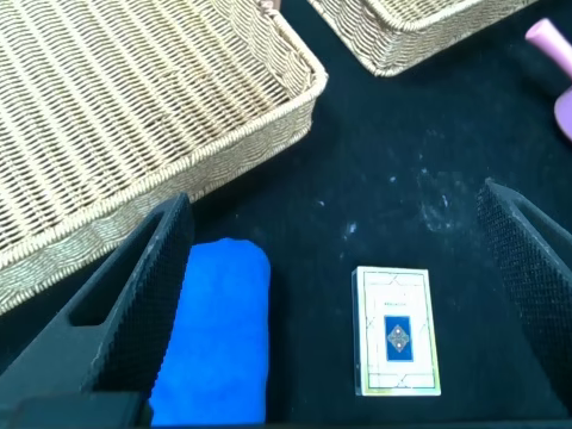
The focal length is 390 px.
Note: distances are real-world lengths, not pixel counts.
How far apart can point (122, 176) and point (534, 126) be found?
42.5cm

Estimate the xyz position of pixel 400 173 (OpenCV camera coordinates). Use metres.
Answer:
(0.111, -0.039, 0.365)

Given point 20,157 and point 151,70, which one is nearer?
point 20,157

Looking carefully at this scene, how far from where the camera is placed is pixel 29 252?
0.785 ft

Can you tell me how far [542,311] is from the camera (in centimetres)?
8.8

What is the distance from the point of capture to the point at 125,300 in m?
0.079

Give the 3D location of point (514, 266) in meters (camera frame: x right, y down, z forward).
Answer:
(0.061, 0.014, 0.100)

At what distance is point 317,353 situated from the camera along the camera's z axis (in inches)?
11.55

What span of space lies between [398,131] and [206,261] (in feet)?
0.781

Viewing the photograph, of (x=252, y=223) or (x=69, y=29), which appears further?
(x=69, y=29)

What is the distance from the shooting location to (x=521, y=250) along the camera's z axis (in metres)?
0.096

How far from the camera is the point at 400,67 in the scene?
16.11 inches

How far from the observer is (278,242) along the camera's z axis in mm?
324

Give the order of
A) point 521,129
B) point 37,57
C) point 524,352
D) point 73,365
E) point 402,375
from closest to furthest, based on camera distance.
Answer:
1. point 73,365
2. point 402,375
3. point 524,352
4. point 37,57
5. point 521,129

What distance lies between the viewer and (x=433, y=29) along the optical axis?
377mm

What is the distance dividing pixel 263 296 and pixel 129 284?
0.186m

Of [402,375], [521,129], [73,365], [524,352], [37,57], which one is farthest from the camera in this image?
[521,129]

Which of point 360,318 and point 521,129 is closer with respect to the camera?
point 360,318

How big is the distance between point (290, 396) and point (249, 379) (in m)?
0.056

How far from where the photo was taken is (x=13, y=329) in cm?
28.0

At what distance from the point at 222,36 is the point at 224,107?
3.48 inches

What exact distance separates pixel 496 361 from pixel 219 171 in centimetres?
27.3

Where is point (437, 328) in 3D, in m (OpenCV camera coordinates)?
(0.125, 0.094, 0.311)
